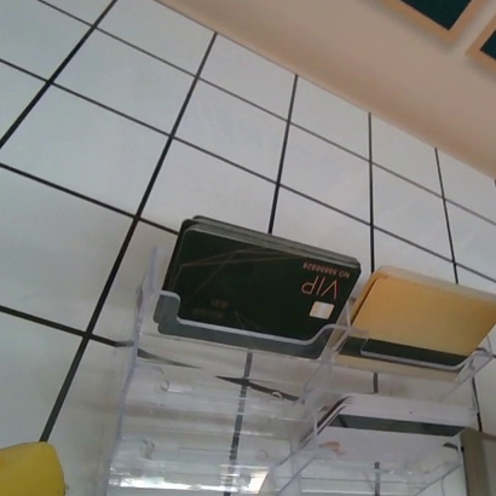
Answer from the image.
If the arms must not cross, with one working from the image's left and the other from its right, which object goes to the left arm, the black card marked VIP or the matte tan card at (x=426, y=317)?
The black card marked VIP

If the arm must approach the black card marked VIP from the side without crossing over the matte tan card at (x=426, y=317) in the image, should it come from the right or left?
Left

